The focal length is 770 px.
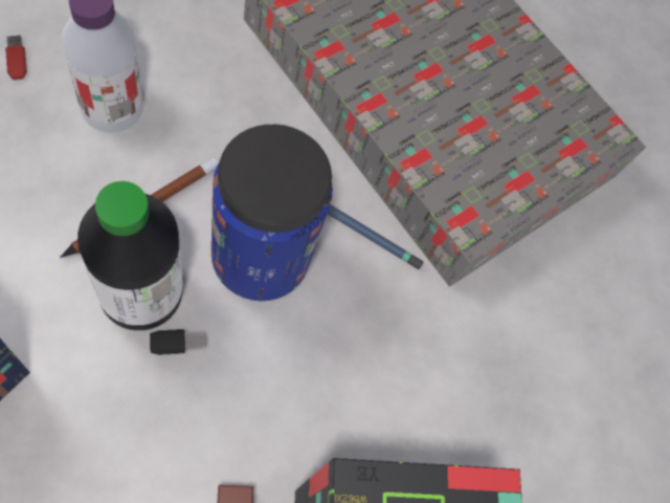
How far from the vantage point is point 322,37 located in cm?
63.4

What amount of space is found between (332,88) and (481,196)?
147 mm

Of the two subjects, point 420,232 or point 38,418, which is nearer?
point 38,418

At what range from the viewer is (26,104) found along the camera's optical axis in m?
0.628

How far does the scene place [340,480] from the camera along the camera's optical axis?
38.1cm

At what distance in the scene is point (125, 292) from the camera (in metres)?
0.492

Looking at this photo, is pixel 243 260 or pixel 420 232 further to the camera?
pixel 420 232

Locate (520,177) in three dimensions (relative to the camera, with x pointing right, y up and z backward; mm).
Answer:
(147, 58, -611)

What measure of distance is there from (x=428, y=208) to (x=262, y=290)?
142 millimetres

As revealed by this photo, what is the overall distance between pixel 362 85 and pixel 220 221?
0.641 ft

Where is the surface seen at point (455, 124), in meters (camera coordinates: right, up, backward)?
(0.097, 0.102, -0.621)

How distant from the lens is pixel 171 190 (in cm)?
60.9

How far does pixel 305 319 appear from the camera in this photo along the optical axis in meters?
0.595

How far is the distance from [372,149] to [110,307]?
23.8cm

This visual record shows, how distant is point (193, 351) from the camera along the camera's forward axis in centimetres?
57.2

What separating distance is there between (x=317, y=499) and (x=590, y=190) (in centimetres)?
37.7

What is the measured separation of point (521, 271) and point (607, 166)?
0.109 m

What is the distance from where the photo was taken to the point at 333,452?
560mm

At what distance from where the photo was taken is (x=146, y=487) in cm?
53.0

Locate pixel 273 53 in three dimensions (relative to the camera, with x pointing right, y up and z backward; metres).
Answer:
(-0.054, 0.175, -0.677)
